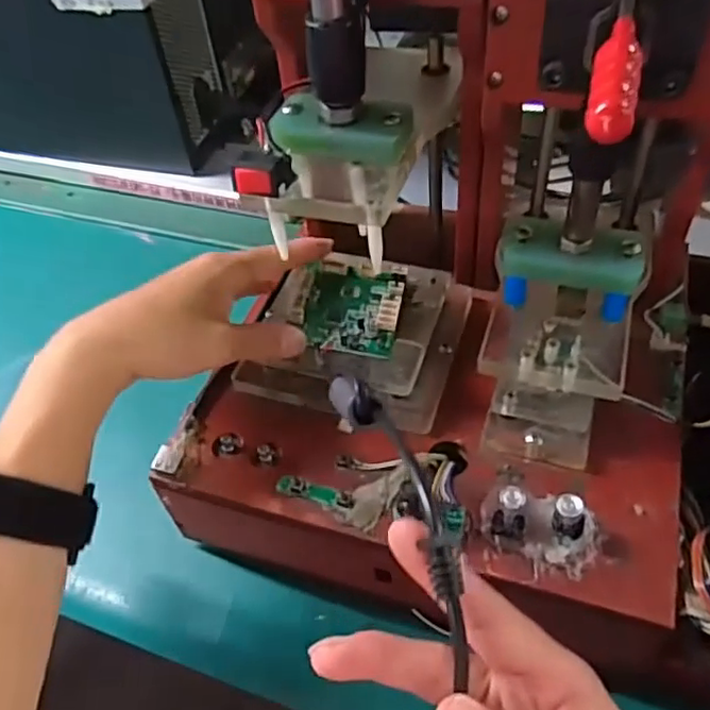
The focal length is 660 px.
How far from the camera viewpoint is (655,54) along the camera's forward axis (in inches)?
9.20

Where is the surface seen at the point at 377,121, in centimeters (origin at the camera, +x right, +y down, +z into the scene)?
(1.0, -10.1, 28.4)

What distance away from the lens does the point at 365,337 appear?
0.34 m

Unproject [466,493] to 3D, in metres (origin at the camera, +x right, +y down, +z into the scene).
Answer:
(0.053, 0.066, 0.313)

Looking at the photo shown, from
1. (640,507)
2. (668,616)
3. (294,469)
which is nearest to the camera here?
(668,616)

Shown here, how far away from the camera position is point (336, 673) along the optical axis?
0.20 m

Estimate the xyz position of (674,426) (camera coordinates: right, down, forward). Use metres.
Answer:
(0.155, 0.035, 0.319)

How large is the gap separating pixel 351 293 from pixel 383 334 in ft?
0.11

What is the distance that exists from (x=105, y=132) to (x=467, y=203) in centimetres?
46.4

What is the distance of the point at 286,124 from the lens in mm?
291

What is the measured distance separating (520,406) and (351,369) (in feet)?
0.28

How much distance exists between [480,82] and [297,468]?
7.91 inches

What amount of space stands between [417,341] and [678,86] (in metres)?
0.16

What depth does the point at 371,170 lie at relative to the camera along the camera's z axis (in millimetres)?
282

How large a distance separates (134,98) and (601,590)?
2.035ft

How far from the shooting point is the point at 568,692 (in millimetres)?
198

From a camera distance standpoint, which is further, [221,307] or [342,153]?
[221,307]

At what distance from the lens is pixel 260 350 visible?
12.68 inches

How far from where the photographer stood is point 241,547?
0.37 m

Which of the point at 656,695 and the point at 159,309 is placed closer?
the point at 159,309

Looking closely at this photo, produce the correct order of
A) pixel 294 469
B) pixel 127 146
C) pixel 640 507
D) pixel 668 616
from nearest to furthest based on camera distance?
pixel 668 616
pixel 640 507
pixel 294 469
pixel 127 146

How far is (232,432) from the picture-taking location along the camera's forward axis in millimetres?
349
